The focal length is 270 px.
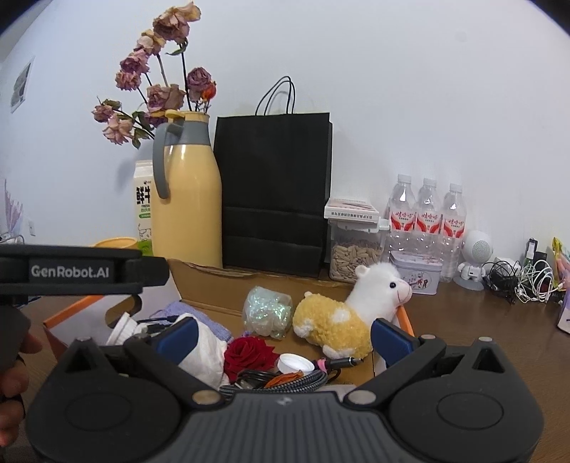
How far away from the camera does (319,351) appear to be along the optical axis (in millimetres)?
299

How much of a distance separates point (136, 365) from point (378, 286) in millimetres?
240

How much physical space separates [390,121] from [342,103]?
0.120 m

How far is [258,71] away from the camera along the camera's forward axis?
55.0 cm

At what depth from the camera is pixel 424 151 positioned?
516mm

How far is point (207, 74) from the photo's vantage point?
41.4cm

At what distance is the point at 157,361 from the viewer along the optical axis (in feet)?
0.227

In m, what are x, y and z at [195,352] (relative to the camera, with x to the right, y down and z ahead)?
(-0.082, 0.087, 0.221)

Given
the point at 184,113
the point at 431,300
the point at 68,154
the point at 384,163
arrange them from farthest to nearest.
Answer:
1. the point at 68,154
2. the point at 384,163
3. the point at 431,300
4. the point at 184,113

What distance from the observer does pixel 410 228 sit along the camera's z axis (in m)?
0.525

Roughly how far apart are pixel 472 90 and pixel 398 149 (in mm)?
276

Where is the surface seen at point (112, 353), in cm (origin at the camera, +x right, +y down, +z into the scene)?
(-6.1, 3.4, 7.4)

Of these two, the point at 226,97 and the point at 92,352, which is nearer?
the point at 92,352

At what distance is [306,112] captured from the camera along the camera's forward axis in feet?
1.833

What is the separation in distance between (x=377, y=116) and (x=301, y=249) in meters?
0.356

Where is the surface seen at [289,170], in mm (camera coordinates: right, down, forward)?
(8, -169, 499)

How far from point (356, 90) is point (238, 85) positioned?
0.974ft

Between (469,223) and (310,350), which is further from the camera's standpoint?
(469,223)

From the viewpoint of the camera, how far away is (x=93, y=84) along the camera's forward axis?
0.665 metres

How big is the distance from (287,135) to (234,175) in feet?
0.458

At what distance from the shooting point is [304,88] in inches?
21.26

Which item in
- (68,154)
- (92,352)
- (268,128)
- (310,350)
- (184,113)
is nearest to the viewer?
(92,352)

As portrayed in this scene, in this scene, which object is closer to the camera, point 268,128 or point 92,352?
point 92,352
